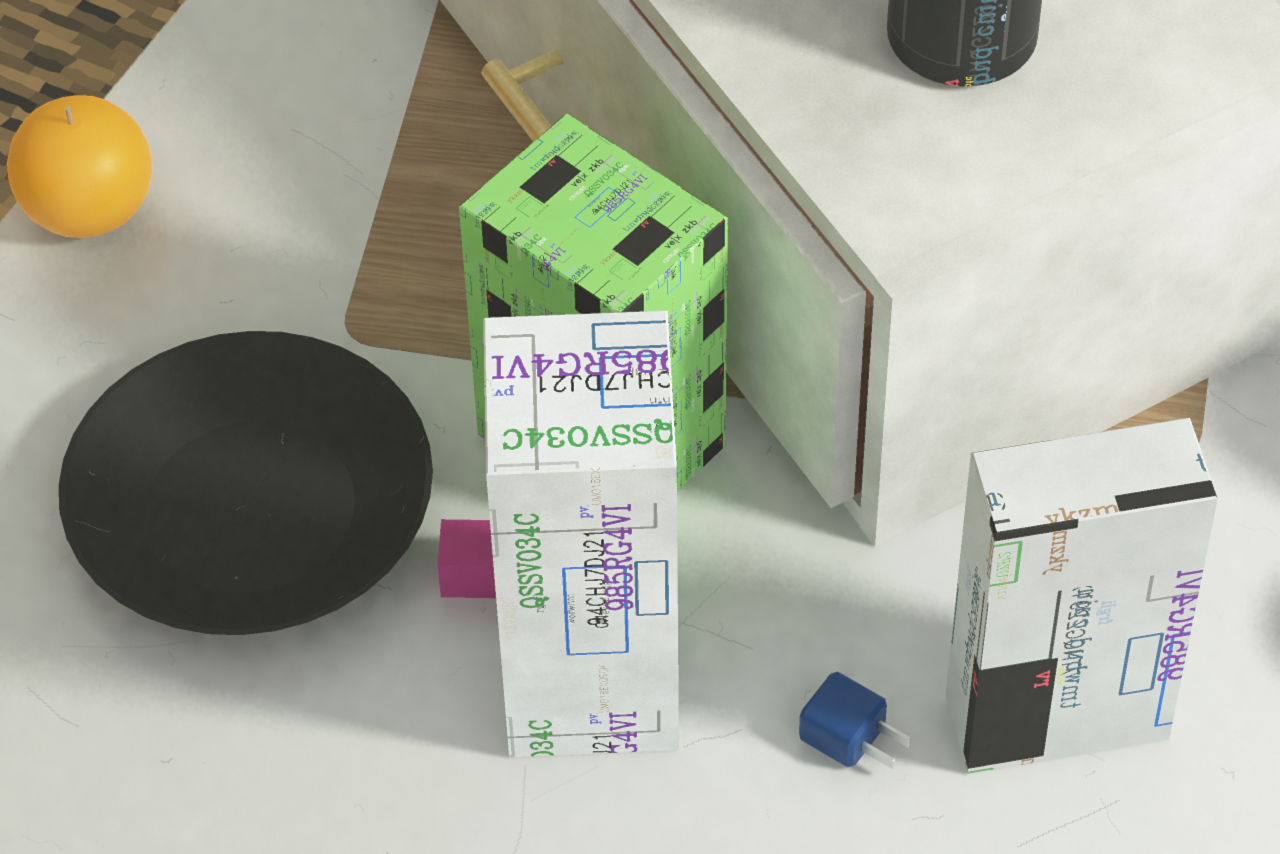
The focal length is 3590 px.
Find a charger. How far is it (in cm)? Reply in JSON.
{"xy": [847, 721], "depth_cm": 152.0}
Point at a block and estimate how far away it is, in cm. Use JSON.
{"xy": [466, 559], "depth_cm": 157.0}
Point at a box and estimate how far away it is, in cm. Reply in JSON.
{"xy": [584, 530], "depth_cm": 140.4}
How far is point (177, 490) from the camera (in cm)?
162.0
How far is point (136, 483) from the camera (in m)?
1.619
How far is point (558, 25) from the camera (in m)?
1.641
